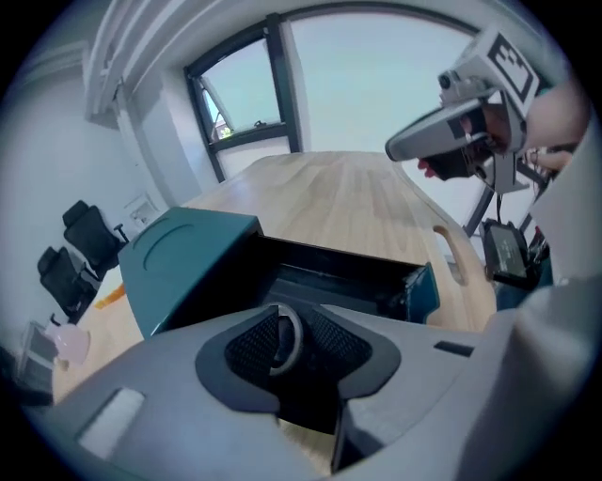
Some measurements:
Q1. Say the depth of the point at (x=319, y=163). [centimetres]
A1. About 52.9 cm.

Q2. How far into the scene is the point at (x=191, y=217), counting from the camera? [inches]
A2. It's about 7.0 in away.

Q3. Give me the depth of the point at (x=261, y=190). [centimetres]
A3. Somewhere near 39.2 cm.

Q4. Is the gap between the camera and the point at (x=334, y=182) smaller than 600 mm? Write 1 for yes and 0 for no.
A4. 1

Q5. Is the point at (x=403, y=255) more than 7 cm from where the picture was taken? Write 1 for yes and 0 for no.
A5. 1

